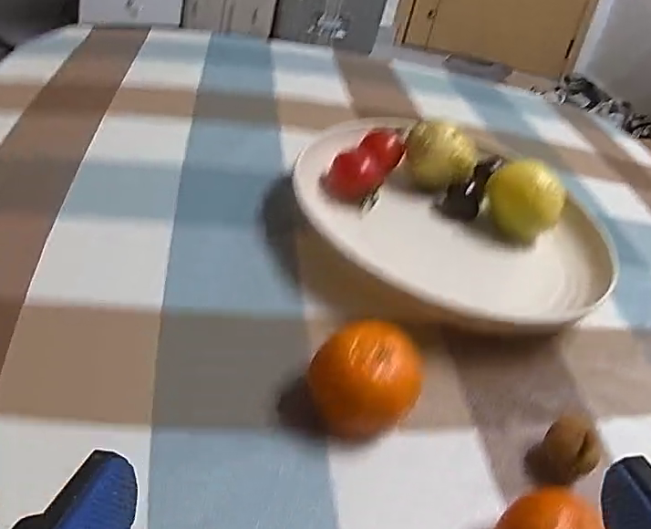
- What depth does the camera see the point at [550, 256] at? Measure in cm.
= 38.3
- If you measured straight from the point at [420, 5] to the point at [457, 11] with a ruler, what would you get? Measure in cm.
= 20.0
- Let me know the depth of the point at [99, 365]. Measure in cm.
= 24.3
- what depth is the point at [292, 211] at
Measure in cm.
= 37.2
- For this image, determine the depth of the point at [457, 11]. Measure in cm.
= 258.5
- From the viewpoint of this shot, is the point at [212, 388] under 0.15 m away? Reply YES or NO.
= NO
